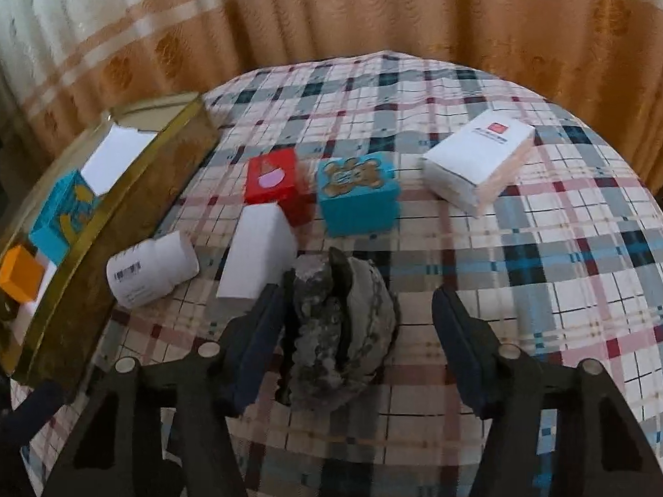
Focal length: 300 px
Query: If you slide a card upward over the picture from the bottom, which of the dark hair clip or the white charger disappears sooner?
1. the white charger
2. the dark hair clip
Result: 2.
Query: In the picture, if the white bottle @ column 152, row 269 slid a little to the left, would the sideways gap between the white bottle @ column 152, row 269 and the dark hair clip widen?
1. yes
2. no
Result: 1.
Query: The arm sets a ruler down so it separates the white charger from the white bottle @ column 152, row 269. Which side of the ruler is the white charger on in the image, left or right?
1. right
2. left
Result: 1.
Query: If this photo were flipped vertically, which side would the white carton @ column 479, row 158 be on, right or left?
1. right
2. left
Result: 1.
